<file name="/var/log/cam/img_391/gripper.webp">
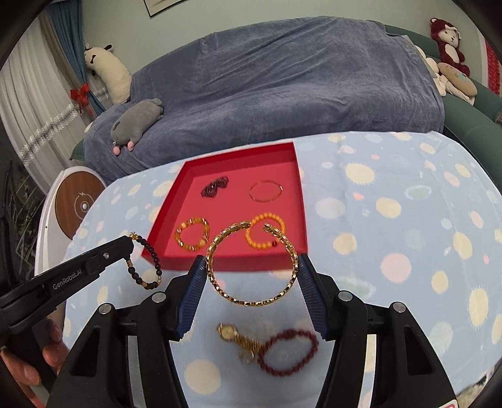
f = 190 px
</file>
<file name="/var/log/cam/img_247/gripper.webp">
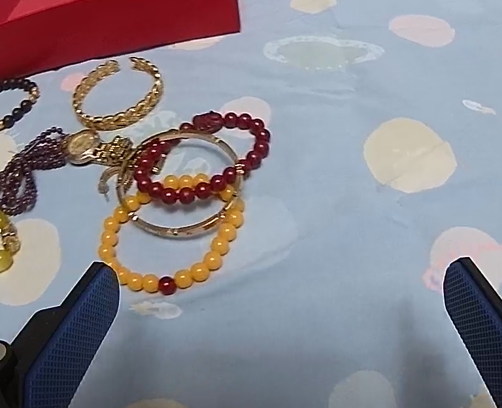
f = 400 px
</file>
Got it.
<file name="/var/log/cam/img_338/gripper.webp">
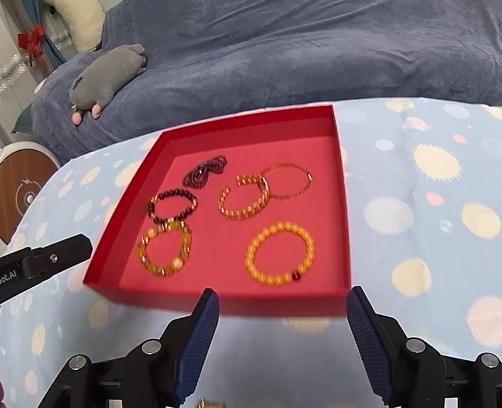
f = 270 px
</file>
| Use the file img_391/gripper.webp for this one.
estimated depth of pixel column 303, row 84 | 88.9 centimetres |
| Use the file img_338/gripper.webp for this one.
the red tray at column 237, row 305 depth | 17.9 centimetres |
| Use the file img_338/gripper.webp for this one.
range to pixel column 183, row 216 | 30.1 centimetres |
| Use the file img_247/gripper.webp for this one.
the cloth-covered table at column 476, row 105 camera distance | 19.9 centimetres |
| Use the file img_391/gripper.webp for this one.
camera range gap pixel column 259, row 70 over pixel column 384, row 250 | 74.1 centimetres |
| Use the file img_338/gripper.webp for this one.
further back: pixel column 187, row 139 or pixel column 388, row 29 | pixel column 388, row 29 |
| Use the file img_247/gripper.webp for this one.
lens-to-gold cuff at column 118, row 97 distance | 23.4 centimetres |
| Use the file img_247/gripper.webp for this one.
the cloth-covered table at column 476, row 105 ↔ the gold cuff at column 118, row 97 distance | 21.3 centimetres |
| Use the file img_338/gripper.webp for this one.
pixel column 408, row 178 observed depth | 25.4 centimetres |
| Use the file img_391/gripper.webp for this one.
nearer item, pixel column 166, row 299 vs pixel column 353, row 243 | pixel column 166, row 299 |
